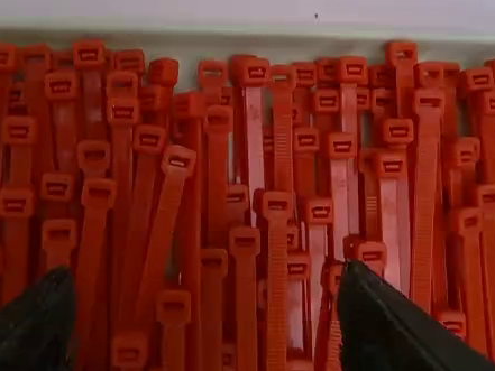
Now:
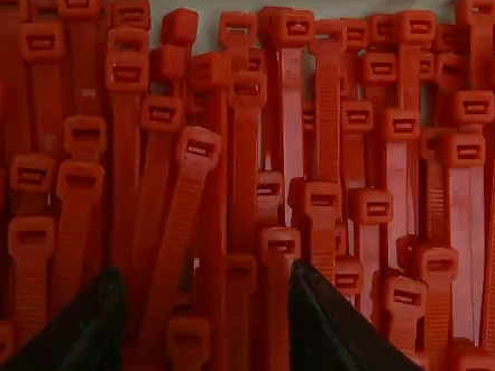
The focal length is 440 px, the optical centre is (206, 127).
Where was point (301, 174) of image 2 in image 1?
[262, 185]
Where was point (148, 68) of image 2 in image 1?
[139, 104]
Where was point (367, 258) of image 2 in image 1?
[314, 251]
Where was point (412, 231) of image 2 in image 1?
[353, 230]
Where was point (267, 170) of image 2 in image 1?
[237, 183]
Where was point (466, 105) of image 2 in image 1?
[391, 130]
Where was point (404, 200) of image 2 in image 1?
[346, 205]
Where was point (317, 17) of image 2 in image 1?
[272, 63]
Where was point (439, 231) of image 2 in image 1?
[374, 229]
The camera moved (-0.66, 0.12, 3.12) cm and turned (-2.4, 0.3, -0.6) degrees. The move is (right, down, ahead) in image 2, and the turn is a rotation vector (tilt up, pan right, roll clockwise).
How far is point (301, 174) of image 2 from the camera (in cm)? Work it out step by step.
Same point in image 1: (262, 185)
Lens distortion: small
Corrected for the turn = (262, 185) rotated by (2.4, -0.3, 0.6) degrees = (259, 167)
Shift in x = 259 - 301 = -42 px
Pixels from centre = 259 - 206 = 53 px
Depth = (focal length * move right - pixels from centre * move ahead) / shift = (440 * (-0.66) - 53 * 3.12) / (-42) = (-290.4 - 165.36) / (-42) = -455.76 / (-42) = 10.9 cm
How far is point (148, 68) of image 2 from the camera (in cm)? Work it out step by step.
Same point in image 1: (139, 104)
Lens distortion: small
Corrected for the turn = (139, 104) rotated by (2.4, -0.3, 0.6) degrees = (137, 85)
Shift in y = 85 - 68 = 17 px
Pixels from centre = 85 - 127 = -42 px
Depth = (focal length * move down - pixels from centre * move ahead) / shift = (440 * 0.12 - (-42) * 3.12) / 17 = (52.8 - (-131.04)) / 17 = 183.84 / 17 = 10.8 cm
